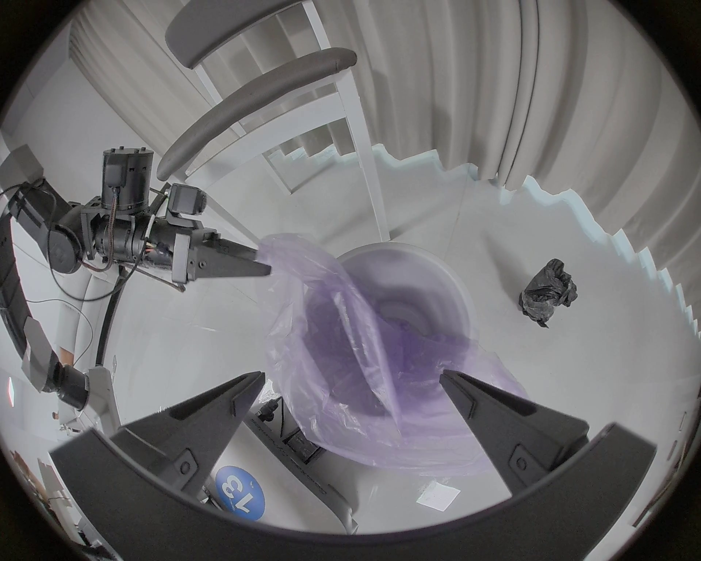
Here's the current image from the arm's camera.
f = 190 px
> Which is farther away in this picture, point 508,291 or point 315,113?
Point 508,291.
> Could you check which is nearer to the camera, point 393,184 or point 344,170?
Point 393,184.
> Compare point 226,209 with point 244,346: which one is closer to the camera?
Point 244,346.
> What's the distance from my viewpoint to point 475,217?
18.9 inches.
> Based on this photo, what's the distance between point 475,217 and point 315,113?
19.7 inches.
> Can you estimate how far point 344,170 is from point 393,184?
9.3 inches.
